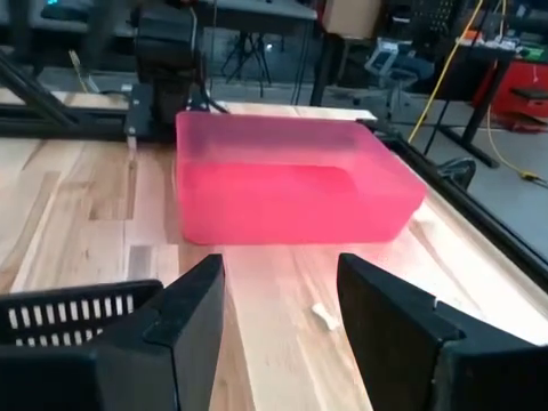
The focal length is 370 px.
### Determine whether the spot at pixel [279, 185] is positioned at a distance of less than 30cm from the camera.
no

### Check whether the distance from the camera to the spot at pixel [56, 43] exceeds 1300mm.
no

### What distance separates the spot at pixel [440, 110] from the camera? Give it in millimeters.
I'd say 3426mm.

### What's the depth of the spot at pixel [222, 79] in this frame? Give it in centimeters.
Its depth is about 345.8cm.

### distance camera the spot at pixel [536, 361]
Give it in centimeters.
The spot at pixel [536, 361] sits about 4.3cm away.

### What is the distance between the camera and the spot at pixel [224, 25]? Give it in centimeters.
86.0cm or so.

